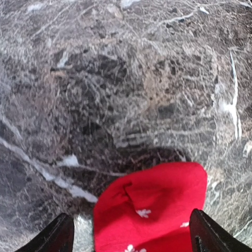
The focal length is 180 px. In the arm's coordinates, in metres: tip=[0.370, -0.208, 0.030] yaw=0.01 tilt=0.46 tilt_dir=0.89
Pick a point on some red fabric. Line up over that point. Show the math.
Red fabric: pixel (152, 210)
Going straight down, the gripper lands at: (126, 211)
Error right in the picture ≈ 0.016 m
Error up in the picture ≈ -0.001 m
Picture right, in the arm's axes = (cos(yaw), sin(yaw)) = (cos(0.01), sin(0.01)) = (1.000, 0.010)
Picture up, in the arm's axes = (-sin(yaw), cos(yaw)) = (-0.010, 1.000)
Move = error right × picture right + error up × picture up = 0.016 × (1.000, 0.010) + (-0.001) × (-0.010, 1.000) = (0.016, -0.001) m
New position = tip + move = (0.370, -0.208) + (0.016, -0.001) = (0.386, -0.209) m
Distance to move = √(0.016² + (-0.001)²) = 0.016 m
Lined up before moving (within 0.02 m)? 0.016 < 0.02, so yes
